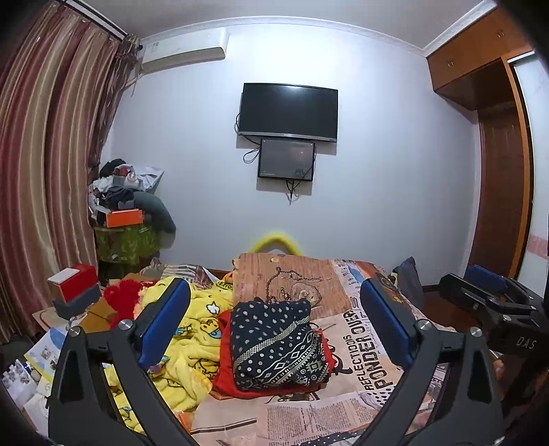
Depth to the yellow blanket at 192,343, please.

Looking through the camera, the yellow blanket at 192,343 is about 0.42m away.

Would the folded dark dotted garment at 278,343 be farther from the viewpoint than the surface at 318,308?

Nope

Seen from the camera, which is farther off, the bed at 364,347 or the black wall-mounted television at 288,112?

Of the two, the bed at 364,347 and the black wall-mounted television at 288,112, the farther is the black wall-mounted television.

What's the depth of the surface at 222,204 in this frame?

The surface at 222,204 is at a depth of 1.59m.

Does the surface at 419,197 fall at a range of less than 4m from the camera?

Yep

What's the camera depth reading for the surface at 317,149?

From the lens, the surface at 317,149 is about 1.50m away.

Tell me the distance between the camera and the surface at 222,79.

The image puts the surface at 222,79 at a depth of 1.40m.

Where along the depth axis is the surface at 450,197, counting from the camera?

The surface at 450,197 has a depth from the camera of 1.53m.

